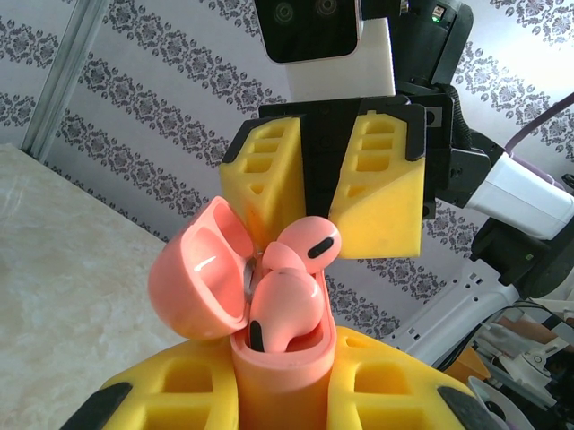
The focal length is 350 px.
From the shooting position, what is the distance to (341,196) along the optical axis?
0.105m

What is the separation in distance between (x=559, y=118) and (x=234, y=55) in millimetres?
633

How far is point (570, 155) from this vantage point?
2.209 feet

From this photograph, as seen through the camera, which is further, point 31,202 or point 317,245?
point 31,202

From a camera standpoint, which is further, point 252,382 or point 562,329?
point 562,329

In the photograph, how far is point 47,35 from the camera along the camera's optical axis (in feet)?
2.170

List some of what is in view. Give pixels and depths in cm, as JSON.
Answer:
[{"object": "open charging case", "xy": [202, 282], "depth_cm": 6.3}, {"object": "top earbud", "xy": [309, 246], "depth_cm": 8.8}]

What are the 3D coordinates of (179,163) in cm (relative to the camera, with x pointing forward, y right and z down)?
(76.6, -22.0, -11.8)

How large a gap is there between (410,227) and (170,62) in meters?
0.731

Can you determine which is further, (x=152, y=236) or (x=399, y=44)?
(x=152, y=236)

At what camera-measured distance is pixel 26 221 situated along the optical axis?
0.552 metres

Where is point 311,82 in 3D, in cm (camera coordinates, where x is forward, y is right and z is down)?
(17.0, 1.5, -6.5)

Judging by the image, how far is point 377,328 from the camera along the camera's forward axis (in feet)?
2.661

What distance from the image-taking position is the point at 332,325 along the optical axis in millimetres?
73

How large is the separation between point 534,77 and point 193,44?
0.652 meters

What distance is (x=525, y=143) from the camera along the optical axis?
677 mm

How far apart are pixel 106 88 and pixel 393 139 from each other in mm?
783

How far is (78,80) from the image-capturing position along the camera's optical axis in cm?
74.4
